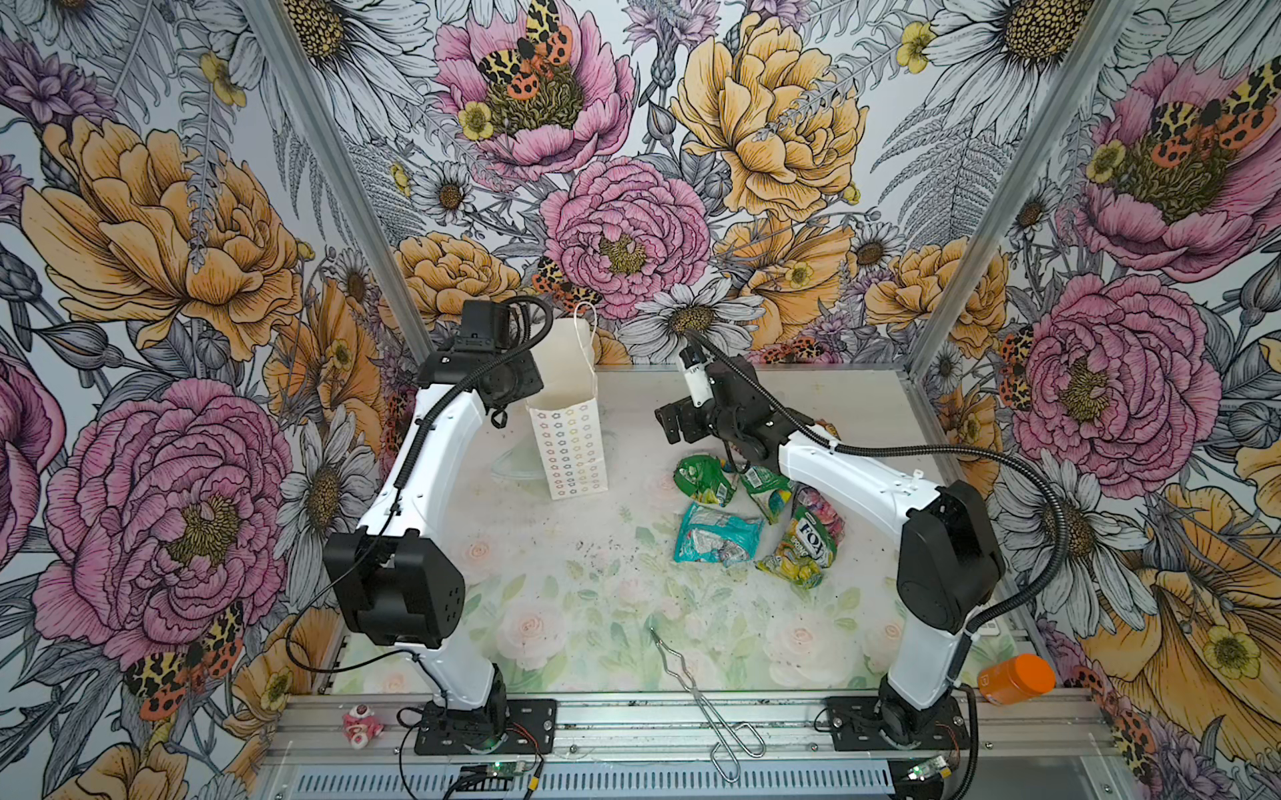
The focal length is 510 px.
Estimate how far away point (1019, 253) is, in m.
0.931
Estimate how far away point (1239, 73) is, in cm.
58.3
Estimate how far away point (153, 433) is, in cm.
57.3
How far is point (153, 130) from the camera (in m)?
0.569
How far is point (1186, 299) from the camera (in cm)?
64.4
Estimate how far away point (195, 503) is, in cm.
62.5
